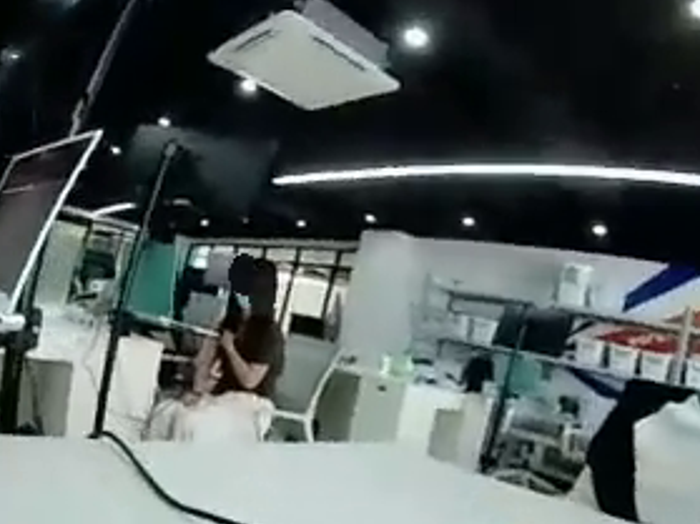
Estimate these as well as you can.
depth at pixel (106, 367): 163 centimetres
depth at pixel (405, 231): 600 centimetres
depth at pixel (269, 352): 219 centimetres
depth at pixel (126, 502): 40 centimetres
depth at pixel (68, 176): 58 centimetres
depth at pixel (412, 312): 558 centimetres
pixel (402, 206) distance to camera: 584 centimetres
